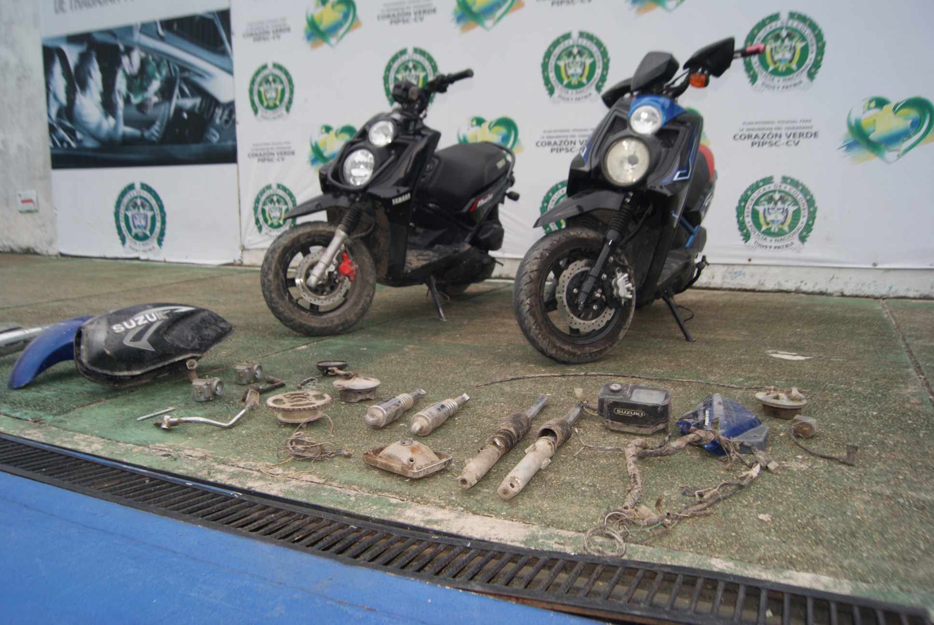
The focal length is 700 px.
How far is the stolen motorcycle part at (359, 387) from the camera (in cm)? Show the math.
Edges: (334, 388), (380, 382)
True size ~ 13.3 cm
Size in pixels = sqrt((380 - 334)**2 + (388 - 382)**2) = 46 px
Depth = focal length * true size / size in pixels = 700 * 13.3 / 46 = 202.4 cm
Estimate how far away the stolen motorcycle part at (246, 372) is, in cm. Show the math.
Edges: (234, 372), (262, 373)
True size ~ 8.6 cm
Size in pixels = sqrt((262 - 234)**2 + (373 - 372)**2) = 28 px
Depth = focal length * true size / size in pixels = 700 * 8.6 / 28 = 215.0 cm
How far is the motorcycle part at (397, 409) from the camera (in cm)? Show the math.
Edges: (364, 418), (425, 393)
True size ~ 17.3 cm
Size in pixels = sqrt((425 - 364)**2 + (418 - 393)**2) = 66 px
Depth = focal length * true size / size in pixels = 700 * 17.3 / 66 = 183.5 cm
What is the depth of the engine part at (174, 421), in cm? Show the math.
Edges: (154, 425), (258, 392)
True size ~ 28.0 cm
Size in pixels = sqrt((258 - 154)**2 + (425 - 392)**2) = 109 px
Depth = focal length * true size / size in pixels = 700 * 28.0 / 109 = 179.8 cm
